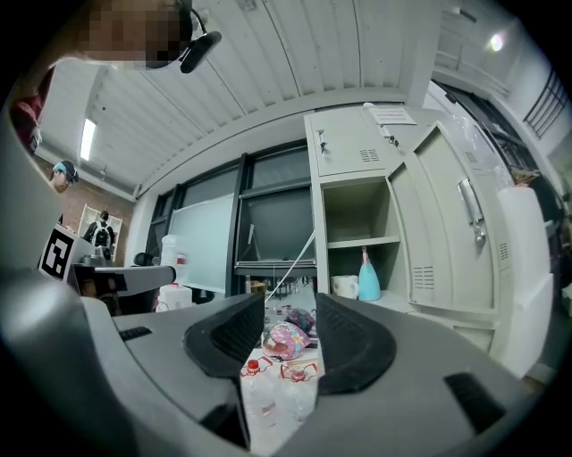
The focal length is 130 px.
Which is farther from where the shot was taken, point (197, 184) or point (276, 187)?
point (197, 184)

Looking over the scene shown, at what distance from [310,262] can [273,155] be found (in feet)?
5.113

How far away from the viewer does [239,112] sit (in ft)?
4.714

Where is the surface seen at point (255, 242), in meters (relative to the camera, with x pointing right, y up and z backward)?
(-0.372, -0.183, -1.547)

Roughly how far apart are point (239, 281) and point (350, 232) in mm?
1230

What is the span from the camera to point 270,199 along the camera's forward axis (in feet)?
5.096

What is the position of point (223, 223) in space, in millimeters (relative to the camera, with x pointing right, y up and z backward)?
(-803, 41, -1625)

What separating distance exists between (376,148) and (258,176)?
162.0 cm

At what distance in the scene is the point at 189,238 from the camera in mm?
1827

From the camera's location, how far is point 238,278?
53.63 inches

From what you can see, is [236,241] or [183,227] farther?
[183,227]

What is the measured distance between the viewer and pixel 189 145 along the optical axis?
1848 millimetres

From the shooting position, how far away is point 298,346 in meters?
0.711

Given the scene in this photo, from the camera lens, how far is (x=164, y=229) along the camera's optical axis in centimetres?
203.3

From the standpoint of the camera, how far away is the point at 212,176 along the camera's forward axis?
2.129m

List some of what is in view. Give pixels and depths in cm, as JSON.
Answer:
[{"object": "blue bottle", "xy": [368, 277], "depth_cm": 41.8}, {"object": "white mug", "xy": [344, 286], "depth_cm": 42.0}, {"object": "pale locker", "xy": [357, 223], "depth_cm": 77.6}]

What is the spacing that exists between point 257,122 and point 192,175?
5.411ft
